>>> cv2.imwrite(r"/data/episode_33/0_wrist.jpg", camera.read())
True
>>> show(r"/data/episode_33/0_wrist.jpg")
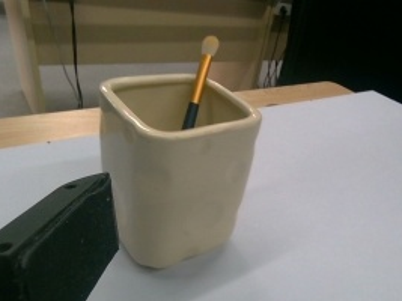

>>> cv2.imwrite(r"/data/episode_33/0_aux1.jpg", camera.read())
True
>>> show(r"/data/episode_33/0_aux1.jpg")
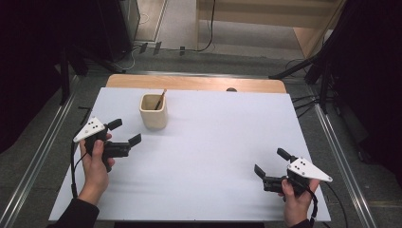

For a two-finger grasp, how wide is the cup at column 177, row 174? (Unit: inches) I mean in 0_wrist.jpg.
3 in

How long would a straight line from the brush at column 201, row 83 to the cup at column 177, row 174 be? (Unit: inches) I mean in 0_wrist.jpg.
3 in

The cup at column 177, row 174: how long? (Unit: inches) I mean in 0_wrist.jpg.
5 in

